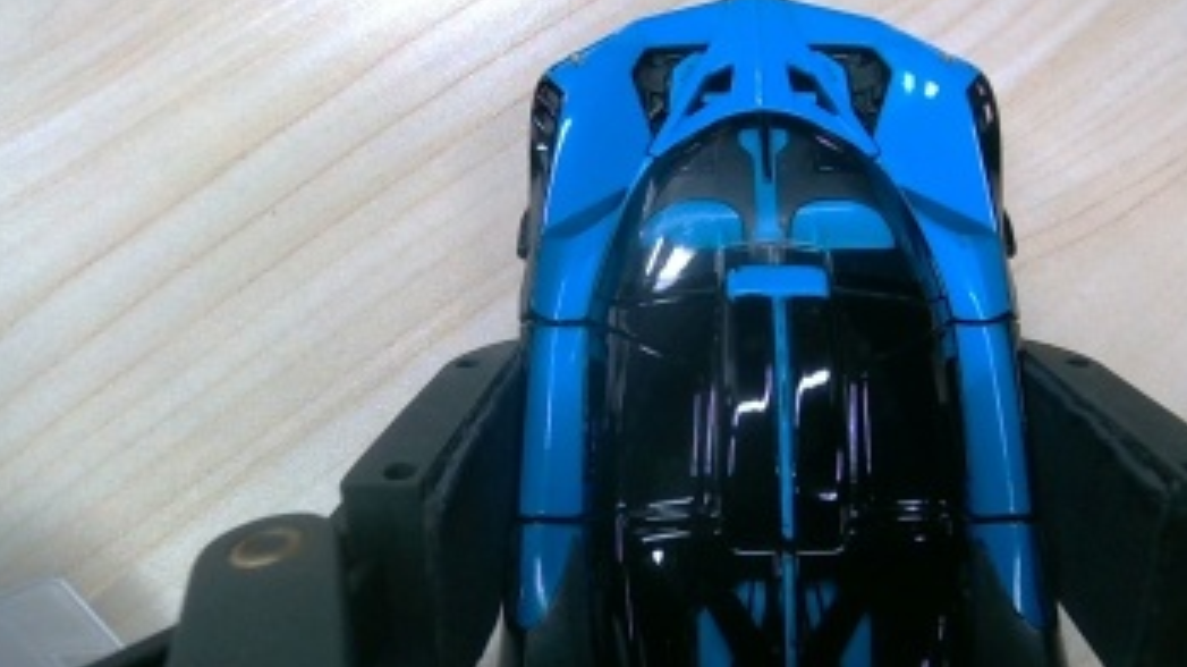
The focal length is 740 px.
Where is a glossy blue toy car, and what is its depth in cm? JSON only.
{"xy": [780, 583], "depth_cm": 7.3}
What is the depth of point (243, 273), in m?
0.121
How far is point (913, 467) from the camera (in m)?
0.077
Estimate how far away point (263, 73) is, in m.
0.134
